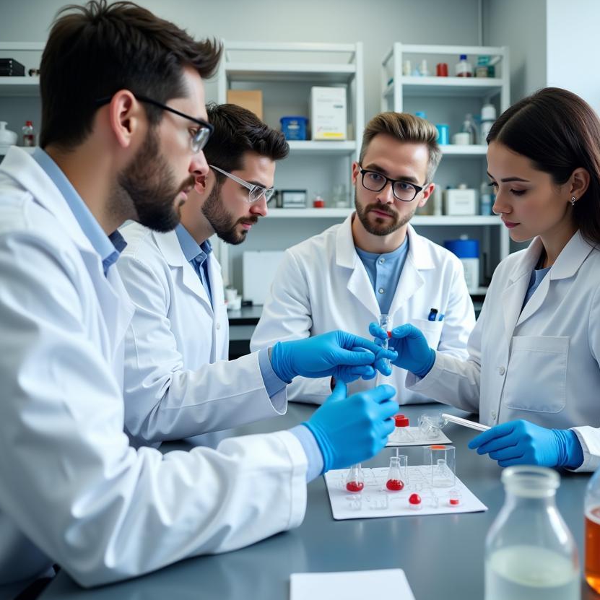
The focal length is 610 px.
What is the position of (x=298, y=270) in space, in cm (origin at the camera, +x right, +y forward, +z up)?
(0, 218, 11)

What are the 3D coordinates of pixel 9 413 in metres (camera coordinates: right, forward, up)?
(-0.35, 0.74, -0.14)

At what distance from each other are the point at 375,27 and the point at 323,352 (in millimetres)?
3131

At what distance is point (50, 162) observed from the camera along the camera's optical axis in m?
1.06

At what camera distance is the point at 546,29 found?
3141 millimetres

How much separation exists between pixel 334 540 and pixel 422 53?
11.6ft

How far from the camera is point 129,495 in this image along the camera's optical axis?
789mm

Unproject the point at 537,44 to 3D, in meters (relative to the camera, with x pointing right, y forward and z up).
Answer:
(1.28, 3.26, 1.38)

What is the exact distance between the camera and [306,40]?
12.7 feet

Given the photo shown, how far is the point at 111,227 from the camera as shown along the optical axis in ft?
3.77

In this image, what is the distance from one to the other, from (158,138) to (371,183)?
1.17 meters

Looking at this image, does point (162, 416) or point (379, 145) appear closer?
point (162, 416)

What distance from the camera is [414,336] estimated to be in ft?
5.44

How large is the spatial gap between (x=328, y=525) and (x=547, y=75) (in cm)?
294

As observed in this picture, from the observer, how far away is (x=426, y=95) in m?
3.84

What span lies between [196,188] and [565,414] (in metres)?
1.24

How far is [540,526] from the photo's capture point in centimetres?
62

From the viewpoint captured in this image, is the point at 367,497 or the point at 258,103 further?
the point at 258,103

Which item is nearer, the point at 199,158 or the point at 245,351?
the point at 199,158

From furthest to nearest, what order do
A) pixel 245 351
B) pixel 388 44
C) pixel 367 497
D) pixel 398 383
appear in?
pixel 388 44
pixel 245 351
pixel 398 383
pixel 367 497

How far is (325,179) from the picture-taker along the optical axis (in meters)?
3.88

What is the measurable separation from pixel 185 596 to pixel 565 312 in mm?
969

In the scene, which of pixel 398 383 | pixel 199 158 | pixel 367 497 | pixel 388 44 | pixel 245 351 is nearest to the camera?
pixel 367 497
